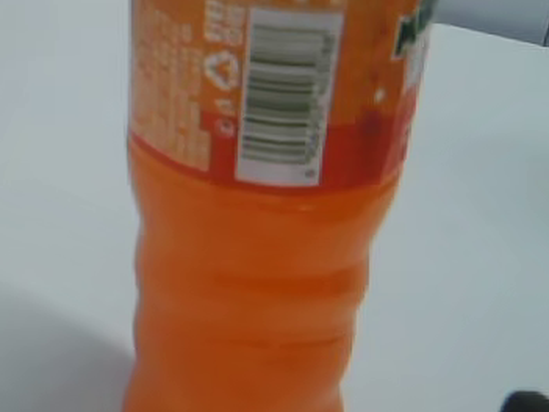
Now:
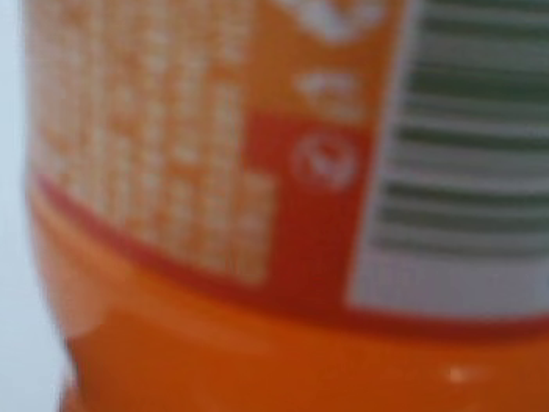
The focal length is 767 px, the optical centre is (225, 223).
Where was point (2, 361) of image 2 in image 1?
[93, 278]
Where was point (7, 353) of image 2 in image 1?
[96, 274]
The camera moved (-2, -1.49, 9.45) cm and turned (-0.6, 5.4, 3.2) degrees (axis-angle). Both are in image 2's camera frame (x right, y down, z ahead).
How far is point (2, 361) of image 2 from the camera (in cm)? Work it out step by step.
Same point in image 1: (93, 278)
Lens distortion: small
Without the rotation = (93, 278) rotated by (0.6, -5.4, -3.2) degrees = (20, 280)
Shift in y = 280 - 361 = -81 px
Pixels from centre = 280 - 223 = 57 px
Depth = (focal length * move down - pixels from centre * move ahead) / shift = (767 * (-1.49) - 57 * 9.45) / (-81) = (-1142.83 - 538.65) / (-81) = -1681.48 / (-81) = 20.8 cm
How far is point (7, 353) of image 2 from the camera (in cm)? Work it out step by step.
Same point in image 1: (96, 274)
Lens distortion: small
Without the rotation = (96, 274) rotated by (0.6, -5.4, -3.2) degrees = (23, 276)
Shift in y = 276 - 353 = -77 px
Pixels from centre = 276 - 223 = 53 px
Depth = (focal length * move down - pixels from centre * move ahead) / shift = (767 * (-1.49) - 53 * 9.45) / (-77) = (-1142.83 - 500.85) / (-77) = -1643.68 / (-77) = 21.3 cm
